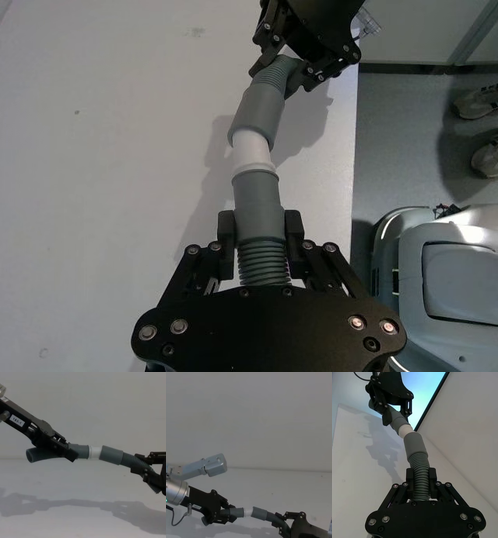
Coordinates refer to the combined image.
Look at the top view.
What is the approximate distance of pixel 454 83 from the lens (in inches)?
48.99

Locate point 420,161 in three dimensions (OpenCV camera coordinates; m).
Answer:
(0.642, -0.096, 1.133)

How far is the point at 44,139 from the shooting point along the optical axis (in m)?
0.334

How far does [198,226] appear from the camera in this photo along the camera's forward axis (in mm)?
297

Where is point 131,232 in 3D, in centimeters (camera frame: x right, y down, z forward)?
(-11.2, 4.3, 29.3)

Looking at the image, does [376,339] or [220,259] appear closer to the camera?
[376,339]

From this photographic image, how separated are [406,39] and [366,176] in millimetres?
529

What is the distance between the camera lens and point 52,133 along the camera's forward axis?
337 mm

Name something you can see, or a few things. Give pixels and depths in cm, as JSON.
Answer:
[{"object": "smooth socket cuff", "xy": [258, 109], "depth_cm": 20.1}]

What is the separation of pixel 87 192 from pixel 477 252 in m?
0.755

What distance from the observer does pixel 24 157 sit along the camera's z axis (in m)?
0.324

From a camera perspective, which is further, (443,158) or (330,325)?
(443,158)

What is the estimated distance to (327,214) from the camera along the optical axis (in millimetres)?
301

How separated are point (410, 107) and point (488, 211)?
0.599 meters

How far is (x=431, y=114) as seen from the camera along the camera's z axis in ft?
3.931

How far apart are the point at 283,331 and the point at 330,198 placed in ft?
0.696

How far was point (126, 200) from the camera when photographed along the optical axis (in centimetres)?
30.6

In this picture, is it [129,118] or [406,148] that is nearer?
[129,118]
